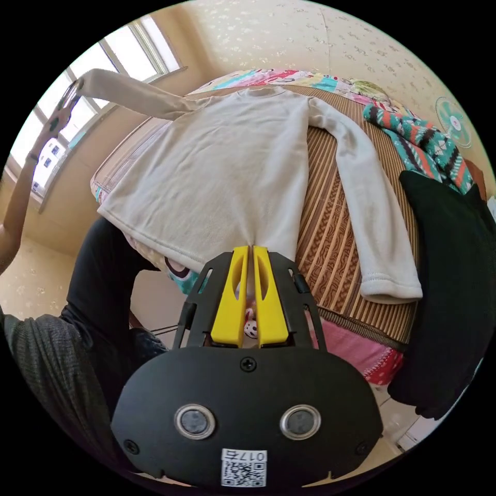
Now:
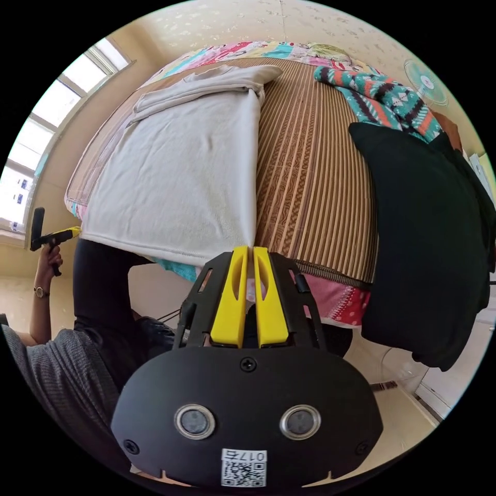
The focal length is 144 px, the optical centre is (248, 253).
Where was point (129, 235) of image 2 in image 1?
[149, 227]
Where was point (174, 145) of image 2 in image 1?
[220, 149]
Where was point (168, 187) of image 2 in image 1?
[205, 189]
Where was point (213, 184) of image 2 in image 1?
[255, 199]
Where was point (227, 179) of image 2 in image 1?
[271, 197]
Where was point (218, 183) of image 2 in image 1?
[261, 199]
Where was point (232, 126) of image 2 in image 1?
[283, 145]
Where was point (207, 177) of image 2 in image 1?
[250, 190]
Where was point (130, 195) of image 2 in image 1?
[160, 186]
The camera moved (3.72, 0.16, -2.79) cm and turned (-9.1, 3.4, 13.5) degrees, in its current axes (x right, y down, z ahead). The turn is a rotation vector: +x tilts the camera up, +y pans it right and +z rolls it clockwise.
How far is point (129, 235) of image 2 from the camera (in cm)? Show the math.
Same point in image 1: (149, 227)
Lens distortion: too large to triangulate
Depth ≈ 25.1 cm
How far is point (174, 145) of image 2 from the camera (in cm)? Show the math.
Same point in image 1: (220, 149)
Lens distortion: too large to triangulate
Depth ≈ 26.2 cm
